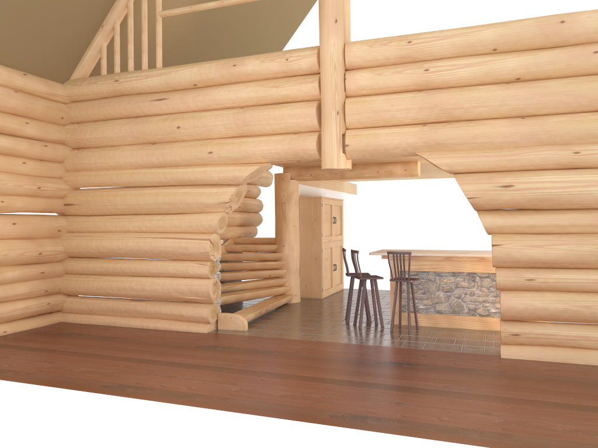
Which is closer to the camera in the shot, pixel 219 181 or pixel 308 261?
pixel 219 181

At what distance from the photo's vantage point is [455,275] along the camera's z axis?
8794mm

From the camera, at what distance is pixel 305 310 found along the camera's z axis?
10619mm

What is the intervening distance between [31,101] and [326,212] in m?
6.67

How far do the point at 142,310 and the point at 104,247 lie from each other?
1309 mm

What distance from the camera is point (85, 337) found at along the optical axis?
26.9 ft

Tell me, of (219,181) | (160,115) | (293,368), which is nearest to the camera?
(293,368)

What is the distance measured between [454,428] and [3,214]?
7.74 metres

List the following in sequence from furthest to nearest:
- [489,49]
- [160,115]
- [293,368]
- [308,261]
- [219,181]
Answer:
1. [308,261]
2. [160,115]
3. [219,181]
4. [489,49]
5. [293,368]

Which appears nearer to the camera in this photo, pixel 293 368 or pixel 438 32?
pixel 293 368

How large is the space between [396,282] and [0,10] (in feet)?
24.3

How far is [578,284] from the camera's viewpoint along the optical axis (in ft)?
21.6

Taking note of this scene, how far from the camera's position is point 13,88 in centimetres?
860

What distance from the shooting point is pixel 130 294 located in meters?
9.05

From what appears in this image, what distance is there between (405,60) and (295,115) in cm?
179

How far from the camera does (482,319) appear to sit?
8561 mm

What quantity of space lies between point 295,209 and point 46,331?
5.55 metres

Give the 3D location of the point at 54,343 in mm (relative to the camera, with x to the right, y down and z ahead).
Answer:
(-3702, 1805, 7826)

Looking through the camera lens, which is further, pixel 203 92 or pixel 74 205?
pixel 74 205

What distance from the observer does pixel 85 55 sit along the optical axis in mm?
9501

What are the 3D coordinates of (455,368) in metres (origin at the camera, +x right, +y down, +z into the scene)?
(1.92, 1.77, 6.34)

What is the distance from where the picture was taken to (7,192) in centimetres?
851

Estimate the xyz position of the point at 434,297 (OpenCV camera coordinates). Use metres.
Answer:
(2.32, 1.27, 8.87)
